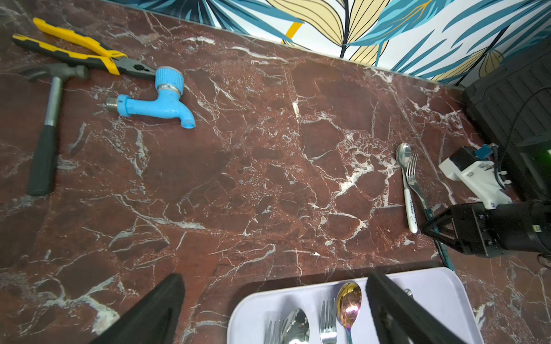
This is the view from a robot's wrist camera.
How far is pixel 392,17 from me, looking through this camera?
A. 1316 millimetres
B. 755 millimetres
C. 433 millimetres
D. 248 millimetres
C

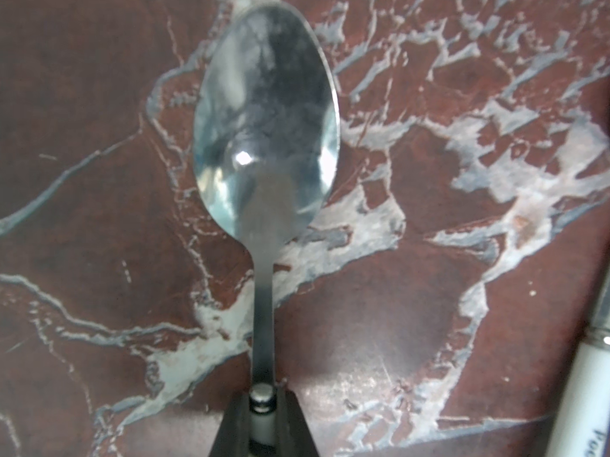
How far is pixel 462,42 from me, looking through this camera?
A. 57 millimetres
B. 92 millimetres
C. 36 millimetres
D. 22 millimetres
B

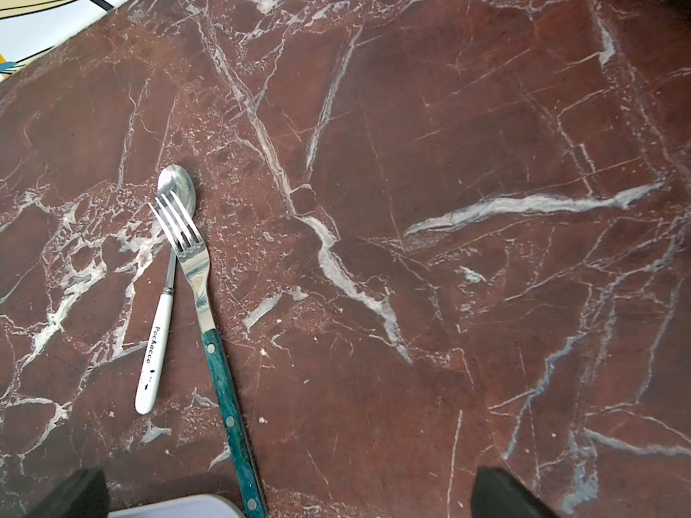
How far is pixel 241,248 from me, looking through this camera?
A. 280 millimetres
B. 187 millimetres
A

